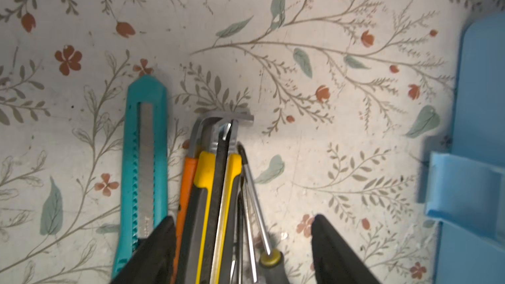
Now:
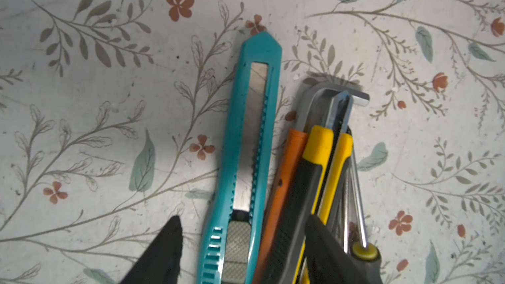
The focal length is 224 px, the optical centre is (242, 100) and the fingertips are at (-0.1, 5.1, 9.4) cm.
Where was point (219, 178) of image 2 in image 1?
[121, 212]
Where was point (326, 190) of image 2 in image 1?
[222, 208]
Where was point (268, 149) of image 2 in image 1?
[162, 179]
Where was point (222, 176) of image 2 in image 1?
[123, 209]
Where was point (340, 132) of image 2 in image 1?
[228, 153]
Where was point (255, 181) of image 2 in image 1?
[154, 210]
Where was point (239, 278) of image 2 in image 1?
out of view
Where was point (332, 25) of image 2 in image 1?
[214, 58]
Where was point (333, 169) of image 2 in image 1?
[225, 188]
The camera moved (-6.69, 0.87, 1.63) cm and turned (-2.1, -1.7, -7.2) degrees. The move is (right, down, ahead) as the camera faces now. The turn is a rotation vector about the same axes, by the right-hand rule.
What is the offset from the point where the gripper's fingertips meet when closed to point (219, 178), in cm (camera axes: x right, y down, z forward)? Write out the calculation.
In image 1: (121, 212)
Lens distortion: small
Without the rotation = (121, 212) rotated by (2.1, 1.7, 7.2) degrees = (119, 185)
Parallax in x = 119 - 219 = -100 px
Pixels from centre = 119 - 242 = -123 px
Depth = (focal length × move right - pixels from centre × move ahead) / parallax = (224 × (-6.69) - (-123) × 1.63) / (-100) = (-1498.56 - (-200.49)) / (-100) = -1298.07 / (-100) = 13.0 cm
Right of the camera ≈ -1.4 cm
Down from the camera ≈ 4.2 cm
Offset = (right, down, depth) - fingertips = (-1.4, 4.2, 13.0) - (-0.1, 5.1, 9.4) = (-1.3, -0.9, 3.6) cm
Between the fingers? no
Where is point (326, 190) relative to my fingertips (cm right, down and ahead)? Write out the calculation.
In image 1: (222, 208)
Lens distortion: small
Without the rotation = (222, 208) rotated by (2.1, 1.7, 7.2) degrees = (216, 195)
Parallax in x = 216 - 326 = -110 px
Pixels from centre = 216 - 242 = -26 px
Depth = (focal length × move right - pixels from centre × move ahead) / parallax = (224 × (-6.69) - (-26) × 1.63) / (-110) = (-1498.56 - (-42.38)) / (-110) = -1456.18 / (-110) = 13.2 cm
Right of the camera ≈ 5.0 cm
Down from the camera ≈ 5.0 cm
Offset = (right, down, depth) - fingertips = (5.0, 5.0, 13.2) - (-0.1, 5.1, 9.4) = (5.1, -0.1, 3.8) cm
Between the fingers? no
